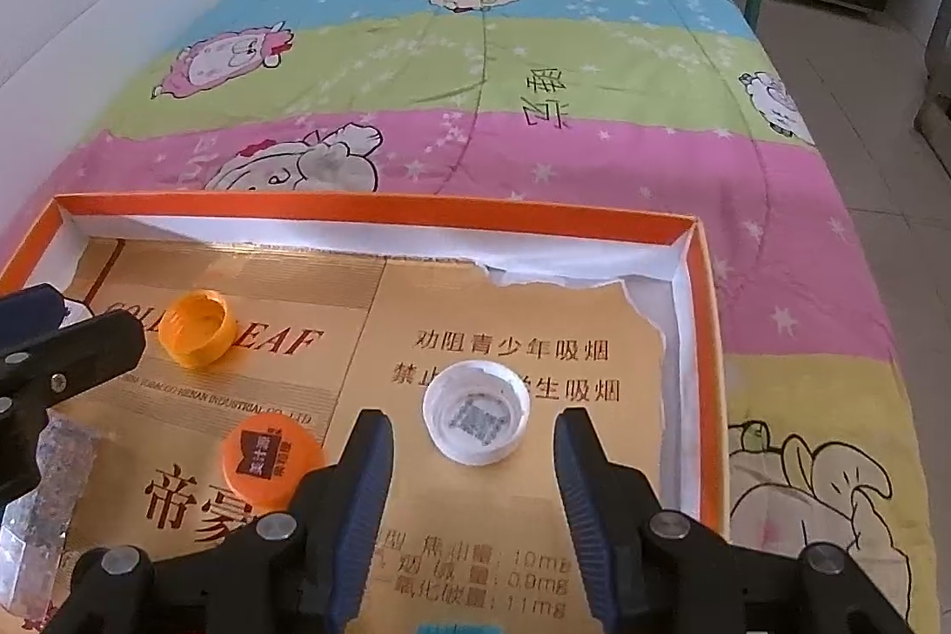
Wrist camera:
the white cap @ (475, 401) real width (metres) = 0.03
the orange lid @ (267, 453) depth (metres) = 0.14
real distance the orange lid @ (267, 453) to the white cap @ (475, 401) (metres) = 0.06
